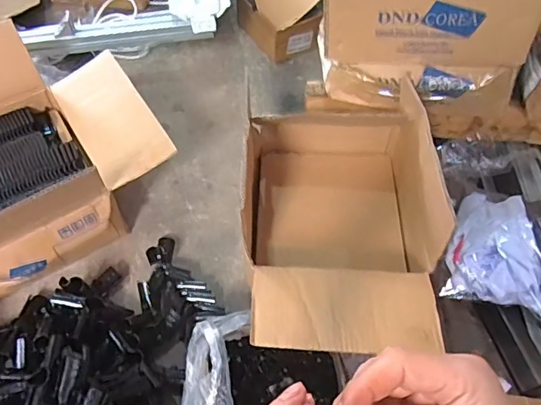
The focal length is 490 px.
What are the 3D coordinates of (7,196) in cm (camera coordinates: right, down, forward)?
(-45.1, -1.0, 83.8)

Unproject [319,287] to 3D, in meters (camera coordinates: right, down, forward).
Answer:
(0.071, 0.124, 0.711)

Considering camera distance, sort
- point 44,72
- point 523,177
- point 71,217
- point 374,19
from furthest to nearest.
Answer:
point 44,72, point 523,177, point 71,217, point 374,19

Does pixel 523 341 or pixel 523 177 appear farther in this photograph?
pixel 523 177

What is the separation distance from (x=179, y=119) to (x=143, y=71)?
0.594 feet

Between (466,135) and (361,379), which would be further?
(466,135)

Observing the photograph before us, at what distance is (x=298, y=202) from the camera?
2.942ft

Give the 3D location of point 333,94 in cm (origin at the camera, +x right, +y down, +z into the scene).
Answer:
(11.5, -19.7, 89.4)

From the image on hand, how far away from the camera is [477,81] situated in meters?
0.781

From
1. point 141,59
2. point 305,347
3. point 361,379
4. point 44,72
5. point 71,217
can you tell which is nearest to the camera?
point 361,379

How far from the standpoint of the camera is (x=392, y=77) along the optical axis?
2.629 ft

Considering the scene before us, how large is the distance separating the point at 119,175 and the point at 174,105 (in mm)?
336

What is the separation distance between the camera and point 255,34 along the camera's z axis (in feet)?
3.970

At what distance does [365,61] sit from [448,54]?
126 mm

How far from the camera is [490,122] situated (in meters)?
0.917

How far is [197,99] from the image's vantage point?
112.4cm

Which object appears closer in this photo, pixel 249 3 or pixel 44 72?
pixel 44 72

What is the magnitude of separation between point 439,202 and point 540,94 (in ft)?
1.055

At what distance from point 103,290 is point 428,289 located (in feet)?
1.739

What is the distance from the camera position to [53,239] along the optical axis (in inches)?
31.58

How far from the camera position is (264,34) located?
116.7 cm

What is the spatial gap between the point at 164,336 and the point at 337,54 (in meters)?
0.534

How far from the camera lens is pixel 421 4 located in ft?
2.286
